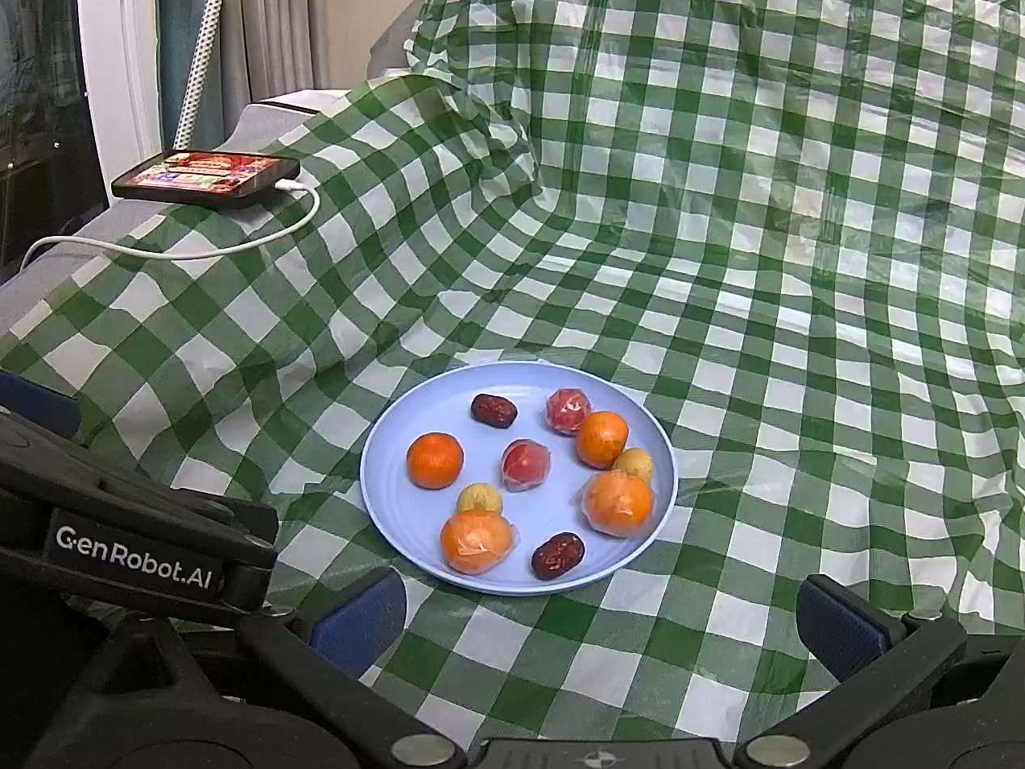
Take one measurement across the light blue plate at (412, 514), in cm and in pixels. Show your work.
Physical size ≈ 20.0 cm
Opposite edges: (360, 478), (675, 478)
Apparent size = 675 - 360 = 315 px
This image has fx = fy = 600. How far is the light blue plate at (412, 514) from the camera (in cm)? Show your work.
Depth = focal length * physical size / apparent size = 600 * 20.0 / 315 = 38.1 cm
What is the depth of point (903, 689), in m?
0.06
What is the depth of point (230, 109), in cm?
71.8
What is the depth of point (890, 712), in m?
0.06
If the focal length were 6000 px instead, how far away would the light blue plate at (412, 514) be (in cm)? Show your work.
Depth = focal length * physical size / apparent size = 6000 * 20.0 / 315 = 381.0 cm
